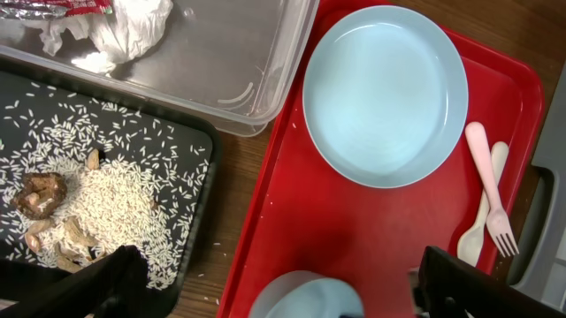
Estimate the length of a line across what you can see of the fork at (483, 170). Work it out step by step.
Actual span ≈ 16.2 cm
Edges: (470, 123), (507, 255)
Apparent span = √((507 − 470)² + (255 − 123)²) = 137 px
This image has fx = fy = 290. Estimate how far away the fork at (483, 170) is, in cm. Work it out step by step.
Distance from the camera = focal length × actual span ÷ apparent span = 290 × 16.2 ÷ 137 = 34.3 cm
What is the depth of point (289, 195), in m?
0.302
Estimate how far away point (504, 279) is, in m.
0.356
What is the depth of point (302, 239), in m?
0.308
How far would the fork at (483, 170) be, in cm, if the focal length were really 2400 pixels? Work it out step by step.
Distance from the camera = focal length × actual span ÷ apparent span = 2400 × 16.2 ÷ 137 = 283.8 cm
